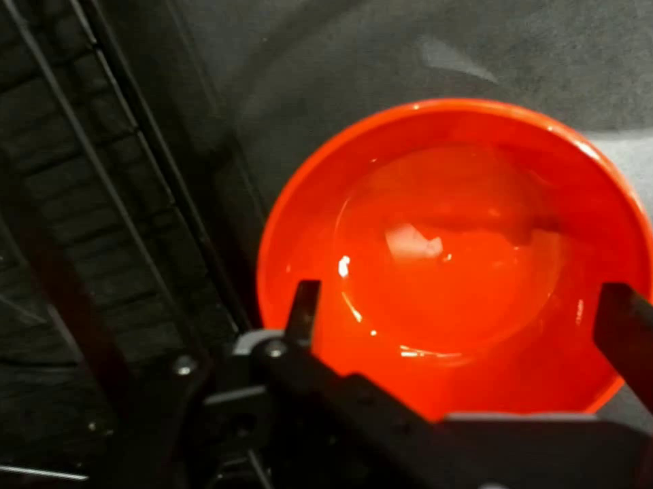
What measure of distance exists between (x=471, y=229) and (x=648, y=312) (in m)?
0.086

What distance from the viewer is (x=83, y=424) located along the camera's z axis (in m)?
0.250

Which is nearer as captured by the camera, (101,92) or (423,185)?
(101,92)

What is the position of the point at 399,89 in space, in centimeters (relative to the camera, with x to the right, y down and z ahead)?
(2.9, -6.1, 19.4)

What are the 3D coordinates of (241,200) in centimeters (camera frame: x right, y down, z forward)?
(-3.7, -1.9, 22.1)

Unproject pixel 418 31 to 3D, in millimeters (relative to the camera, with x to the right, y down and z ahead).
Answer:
(35, -80, 186)

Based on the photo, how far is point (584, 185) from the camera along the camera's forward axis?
164 mm

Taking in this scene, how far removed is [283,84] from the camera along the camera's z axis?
202mm

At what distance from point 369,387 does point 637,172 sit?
15.7 centimetres

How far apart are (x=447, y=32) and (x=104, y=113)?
0.127m

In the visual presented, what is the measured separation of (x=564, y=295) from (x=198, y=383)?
0.527ft

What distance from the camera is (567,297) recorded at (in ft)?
0.658

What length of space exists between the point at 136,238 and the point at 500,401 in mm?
158

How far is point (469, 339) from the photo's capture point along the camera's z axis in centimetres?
22.0

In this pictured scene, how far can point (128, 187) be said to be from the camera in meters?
0.190

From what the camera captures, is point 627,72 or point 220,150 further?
point 220,150

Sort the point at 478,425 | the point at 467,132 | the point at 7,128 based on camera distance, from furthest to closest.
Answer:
the point at 7,128 → the point at 467,132 → the point at 478,425

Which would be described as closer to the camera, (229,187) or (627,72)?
(627,72)

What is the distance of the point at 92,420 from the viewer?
24.8 cm

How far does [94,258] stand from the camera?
0.212 meters

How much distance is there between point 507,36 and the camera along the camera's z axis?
0.590ft

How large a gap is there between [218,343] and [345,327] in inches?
2.08

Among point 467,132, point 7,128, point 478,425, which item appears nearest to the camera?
point 478,425
